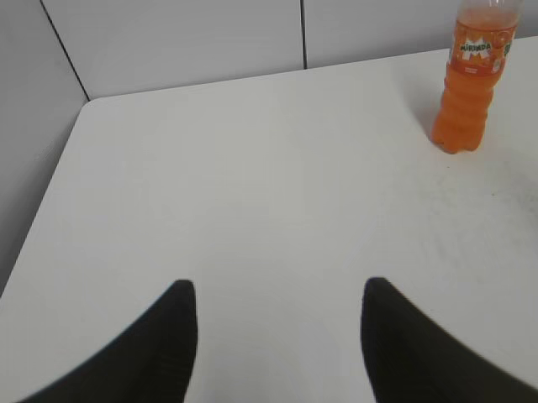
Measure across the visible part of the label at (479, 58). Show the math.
True size ≈ 4.9 cm
Edge pixels: (478, 75), (483, 30)
Size in pixels = √((483 - 478)² + (75 - 30)²) = 45 px
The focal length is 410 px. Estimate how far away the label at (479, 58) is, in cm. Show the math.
Distance = focal length × true size / size in pixels = 410 × 4.9 / 45 = 44.6 cm
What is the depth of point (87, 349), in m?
0.398
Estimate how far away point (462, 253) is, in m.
0.421
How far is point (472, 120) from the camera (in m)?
0.495
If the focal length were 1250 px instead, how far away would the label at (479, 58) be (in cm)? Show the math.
Distance = focal length × true size / size in pixels = 1250 × 4.9 / 45 = 136.1 cm
